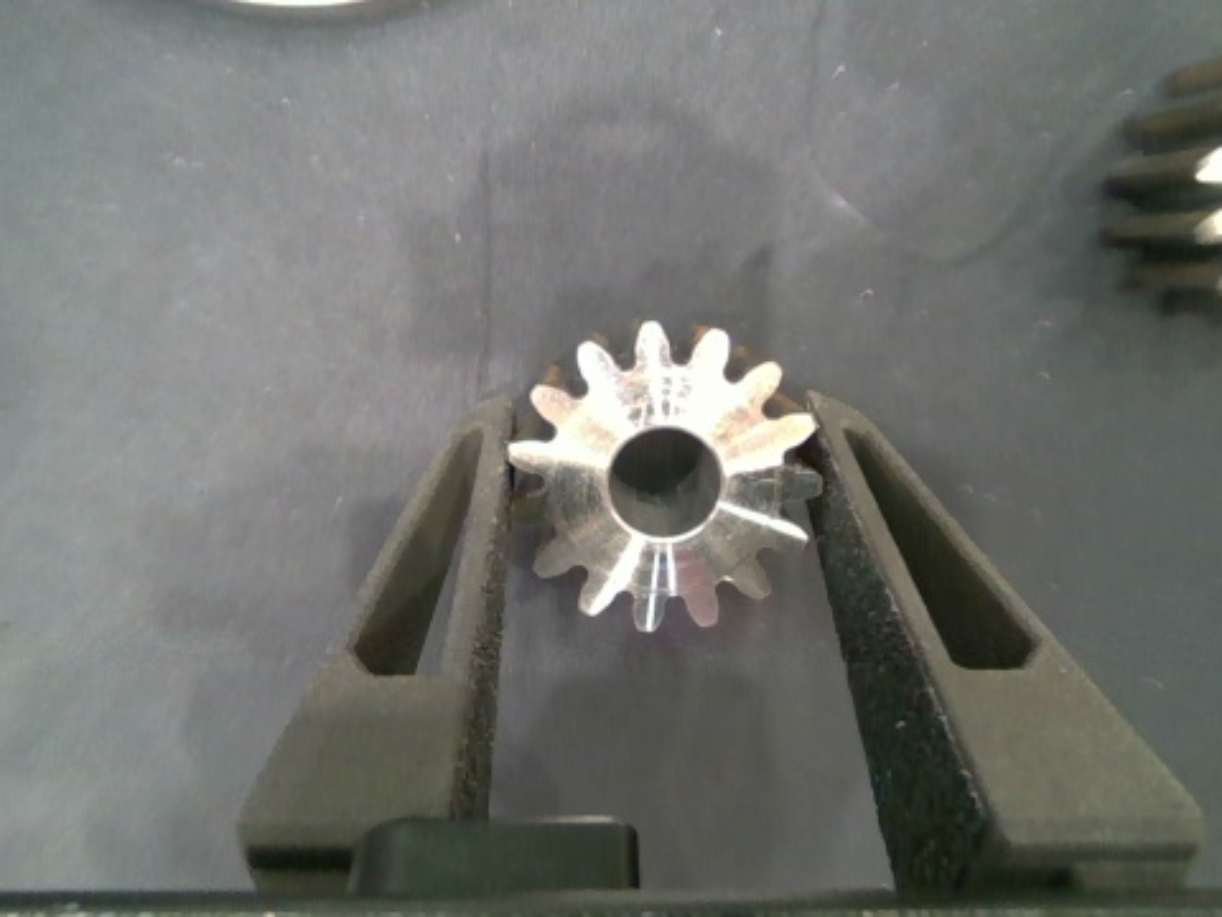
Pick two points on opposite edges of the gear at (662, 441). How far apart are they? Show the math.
True span ~ 3.7 cm
Edges: (651, 321), (676, 595)
Span in pixels = sqrt((676 - 651)**2 + (595 - 321)**2) = 275 px
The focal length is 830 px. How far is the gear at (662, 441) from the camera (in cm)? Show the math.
Distance = focal length * true span / span in pixels = 830 * 3.7 / 275 = 11.2 cm
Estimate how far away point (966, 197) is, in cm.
13.1
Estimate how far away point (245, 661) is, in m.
0.160
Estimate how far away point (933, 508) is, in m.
0.094
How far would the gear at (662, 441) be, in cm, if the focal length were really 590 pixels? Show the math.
Distance = focal length * true span / span in pixels = 590 * 3.7 / 275 = 7.9 cm
